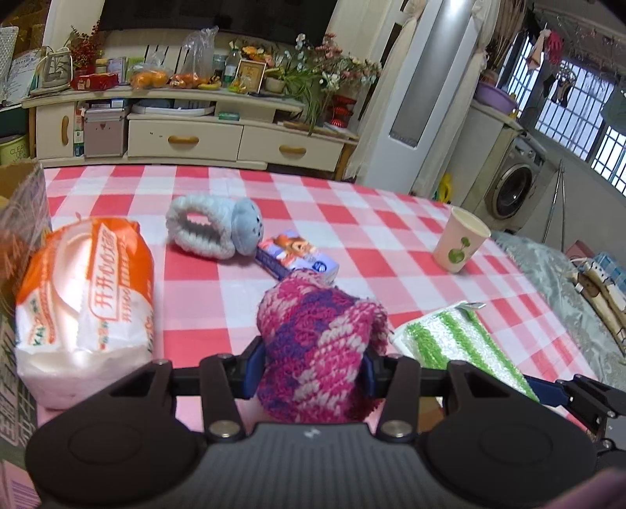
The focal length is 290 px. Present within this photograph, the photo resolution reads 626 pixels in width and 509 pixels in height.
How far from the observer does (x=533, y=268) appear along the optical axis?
0.70 metres

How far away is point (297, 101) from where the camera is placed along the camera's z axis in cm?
123.8

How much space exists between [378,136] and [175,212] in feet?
4.41

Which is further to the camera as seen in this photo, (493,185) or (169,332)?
(493,185)

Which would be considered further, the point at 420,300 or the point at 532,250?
the point at 532,250

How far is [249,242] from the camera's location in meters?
0.27

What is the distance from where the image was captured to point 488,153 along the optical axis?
1.50 meters

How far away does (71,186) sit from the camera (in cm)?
29.2

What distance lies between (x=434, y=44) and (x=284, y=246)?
144.3 centimetres

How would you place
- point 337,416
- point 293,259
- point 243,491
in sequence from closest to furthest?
point 243,491 < point 337,416 < point 293,259

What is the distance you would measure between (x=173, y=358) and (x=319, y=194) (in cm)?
35.1

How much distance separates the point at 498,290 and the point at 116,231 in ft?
1.68

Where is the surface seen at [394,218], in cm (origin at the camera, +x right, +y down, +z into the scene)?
(14.1, -9.5, 47.7)

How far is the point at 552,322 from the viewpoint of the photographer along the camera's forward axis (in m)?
0.41

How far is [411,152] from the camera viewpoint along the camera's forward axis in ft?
4.42

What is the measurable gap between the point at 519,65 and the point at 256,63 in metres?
2.26

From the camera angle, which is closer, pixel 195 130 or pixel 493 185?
pixel 195 130

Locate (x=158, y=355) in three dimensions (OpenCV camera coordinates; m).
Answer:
(-0.109, 0.058, 0.183)

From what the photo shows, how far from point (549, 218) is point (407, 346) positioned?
8.678 ft

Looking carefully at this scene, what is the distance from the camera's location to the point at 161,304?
0.22 metres

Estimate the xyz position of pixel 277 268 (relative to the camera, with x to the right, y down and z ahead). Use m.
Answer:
(-0.031, -0.005, 0.270)

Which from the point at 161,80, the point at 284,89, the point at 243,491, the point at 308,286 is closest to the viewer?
the point at 243,491

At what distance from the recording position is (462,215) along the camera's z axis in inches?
15.43
